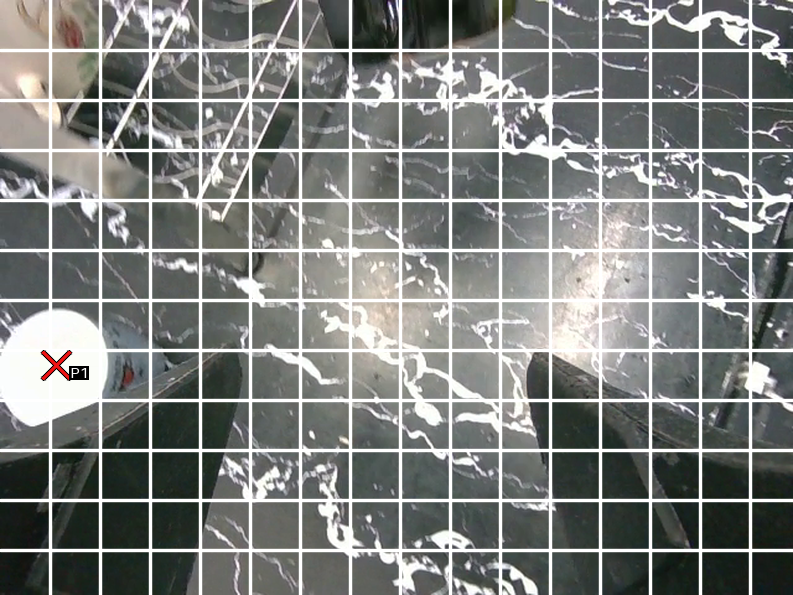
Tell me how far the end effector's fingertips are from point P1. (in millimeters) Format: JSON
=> {"answer_mm": 237}
